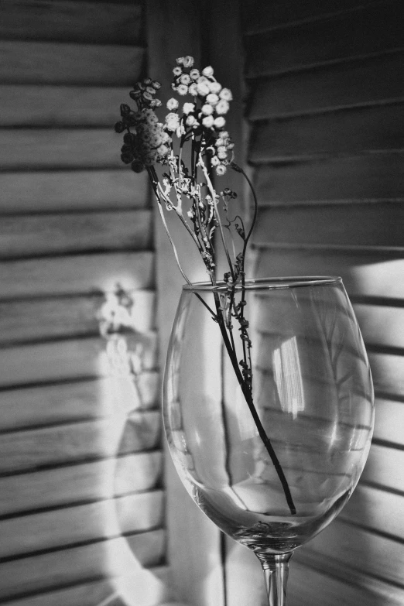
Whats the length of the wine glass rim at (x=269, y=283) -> 66 mm
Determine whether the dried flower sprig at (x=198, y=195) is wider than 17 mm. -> yes
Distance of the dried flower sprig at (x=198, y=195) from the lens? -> 499 mm
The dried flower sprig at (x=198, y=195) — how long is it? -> 201 mm
